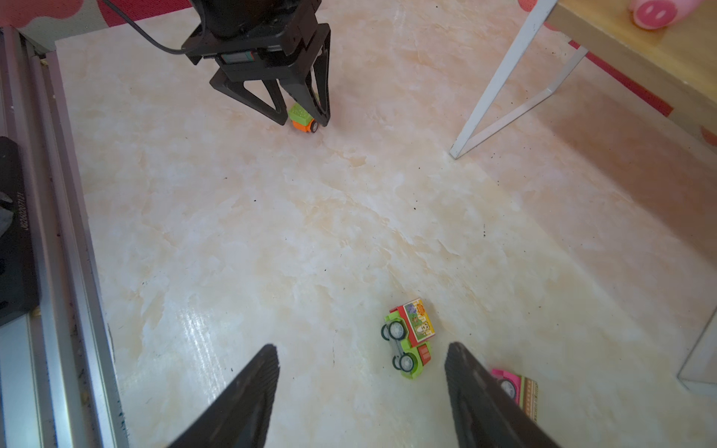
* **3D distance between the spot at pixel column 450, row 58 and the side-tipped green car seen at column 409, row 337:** 383 millimeters
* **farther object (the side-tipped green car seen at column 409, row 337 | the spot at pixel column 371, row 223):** the spot at pixel column 371, row 223
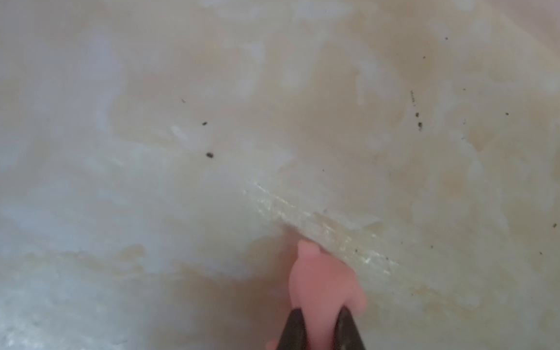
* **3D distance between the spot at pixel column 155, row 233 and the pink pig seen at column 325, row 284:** 54 millimeters
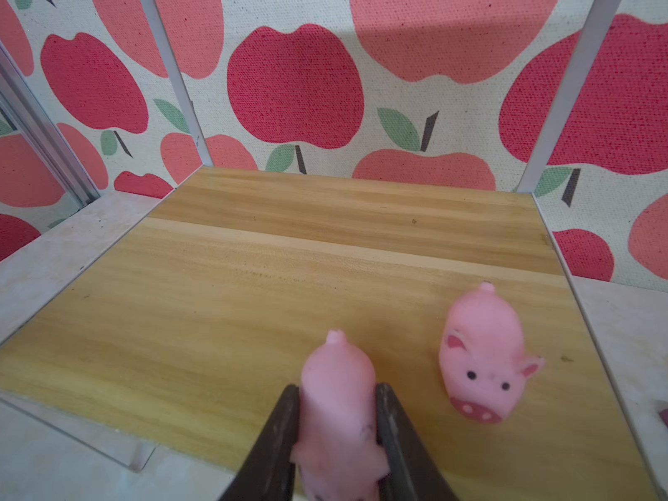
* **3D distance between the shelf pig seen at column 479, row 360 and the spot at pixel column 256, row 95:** 383 millimeters
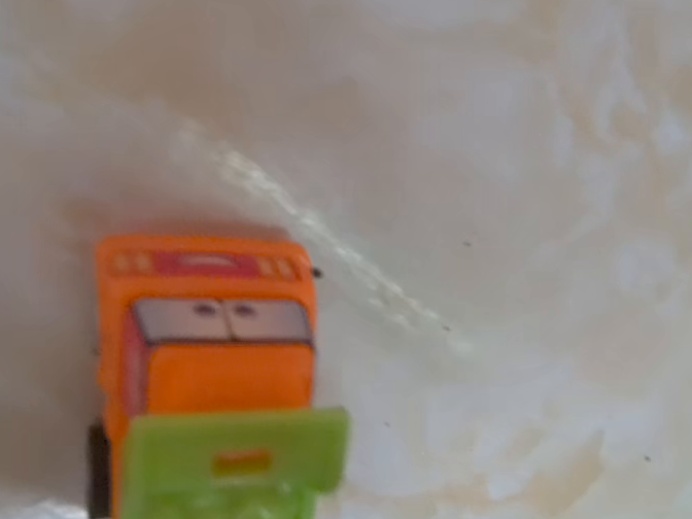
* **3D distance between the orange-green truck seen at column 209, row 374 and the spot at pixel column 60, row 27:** 45 millimeters
